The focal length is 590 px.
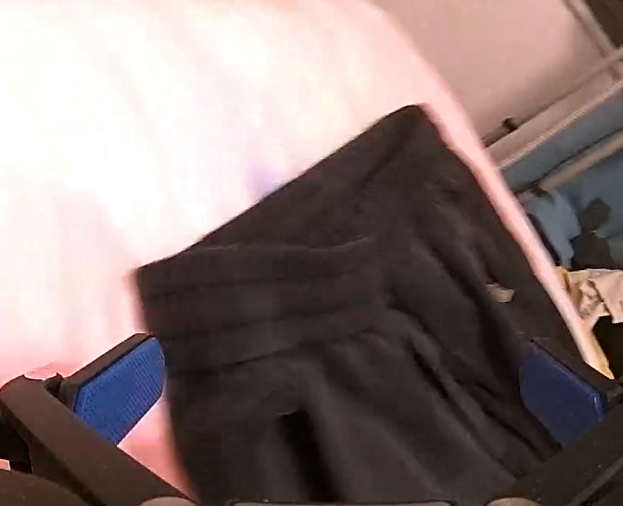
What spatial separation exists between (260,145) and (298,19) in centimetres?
17.6

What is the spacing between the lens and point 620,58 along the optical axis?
1.195 meters

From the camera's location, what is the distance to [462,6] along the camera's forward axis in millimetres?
1584

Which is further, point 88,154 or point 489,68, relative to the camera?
point 489,68

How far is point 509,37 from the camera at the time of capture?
5.083ft

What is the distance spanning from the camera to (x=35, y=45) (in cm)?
27.1

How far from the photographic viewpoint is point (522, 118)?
138.6 centimetres

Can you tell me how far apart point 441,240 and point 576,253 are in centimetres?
116.4

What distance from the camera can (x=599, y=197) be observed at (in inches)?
60.21

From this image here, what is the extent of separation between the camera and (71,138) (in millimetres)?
267

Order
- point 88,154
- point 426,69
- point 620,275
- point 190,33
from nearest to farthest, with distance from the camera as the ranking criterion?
point 88,154 → point 190,33 → point 426,69 → point 620,275

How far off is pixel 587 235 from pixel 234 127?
1366 millimetres

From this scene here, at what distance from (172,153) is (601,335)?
3.929 ft

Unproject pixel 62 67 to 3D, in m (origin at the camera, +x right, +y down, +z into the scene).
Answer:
(-0.131, -0.094, 0.279)

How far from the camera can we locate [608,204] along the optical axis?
5.015 feet

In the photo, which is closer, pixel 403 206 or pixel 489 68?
pixel 403 206

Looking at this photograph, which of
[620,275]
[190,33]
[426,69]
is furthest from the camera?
[620,275]

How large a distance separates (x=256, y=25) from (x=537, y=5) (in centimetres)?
135.2

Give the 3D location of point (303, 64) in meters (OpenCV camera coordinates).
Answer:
(-0.007, -0.151, 0.460)

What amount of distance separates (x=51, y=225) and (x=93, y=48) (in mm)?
120

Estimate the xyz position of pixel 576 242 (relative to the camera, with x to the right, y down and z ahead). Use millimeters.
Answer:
(698, -18, 1456)

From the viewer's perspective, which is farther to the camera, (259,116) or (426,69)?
(426,69)

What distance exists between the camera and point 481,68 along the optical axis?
63.57 inches
